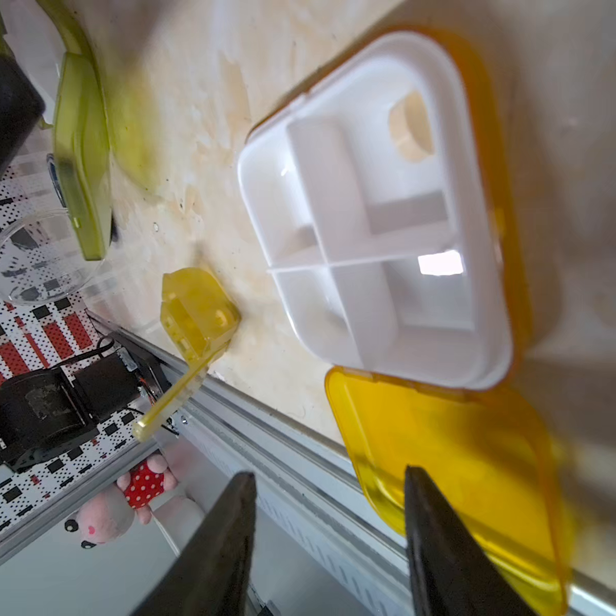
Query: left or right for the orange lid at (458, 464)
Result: right
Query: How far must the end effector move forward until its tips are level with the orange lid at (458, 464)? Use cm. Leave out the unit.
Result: 1.2
